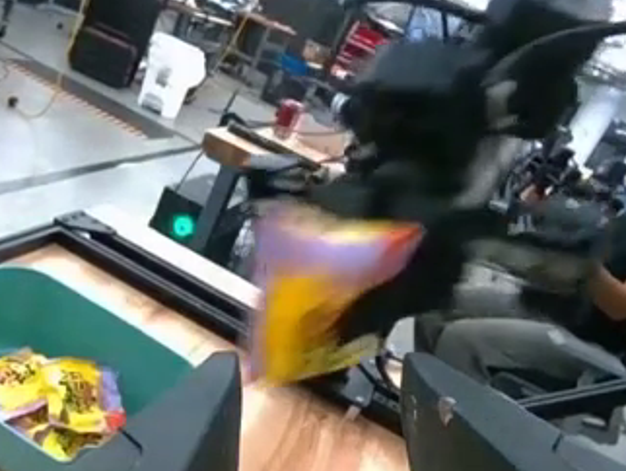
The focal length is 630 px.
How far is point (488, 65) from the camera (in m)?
0.304
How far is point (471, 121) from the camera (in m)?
0.300
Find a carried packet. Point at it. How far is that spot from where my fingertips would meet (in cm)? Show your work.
Where the fingertips would meet: pixel (328, 386), depth ≈ 11.0 cm
Carried packet: pixel (329, 257), depth ≈ 25.7 cm
Ahead = object depth - fingertip depth = 25.7 - 11.0 = 14.7 cm
Right of the fingertips ≈ 1.4 cm
Down from the fingertips ≈ -2.6 cm
Straight-line distance = √(ahead² + right² + down²) = √(14.7² + 1.4² + (-2.6)²) = 15.0 cm
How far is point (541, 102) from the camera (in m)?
0.307
